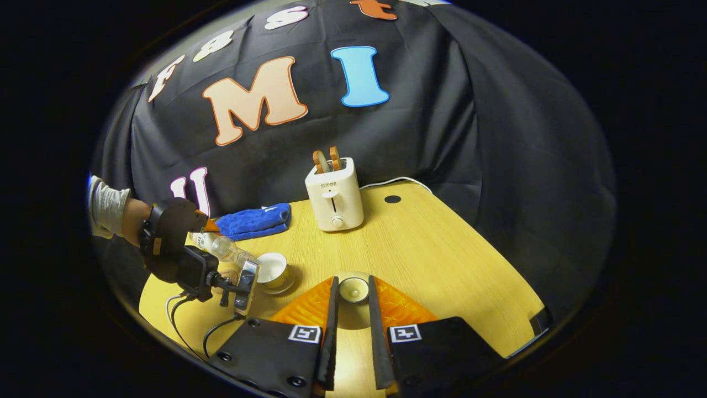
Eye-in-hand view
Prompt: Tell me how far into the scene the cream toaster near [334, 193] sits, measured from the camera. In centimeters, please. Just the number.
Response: 39.6

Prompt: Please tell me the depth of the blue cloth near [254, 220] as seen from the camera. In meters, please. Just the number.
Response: 0.543

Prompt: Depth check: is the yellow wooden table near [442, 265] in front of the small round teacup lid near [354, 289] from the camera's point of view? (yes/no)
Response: no

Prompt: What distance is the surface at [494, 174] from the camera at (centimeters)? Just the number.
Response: 50.7

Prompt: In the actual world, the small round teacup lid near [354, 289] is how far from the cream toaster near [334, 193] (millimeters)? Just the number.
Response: 290

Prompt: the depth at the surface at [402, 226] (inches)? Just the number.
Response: 17.0

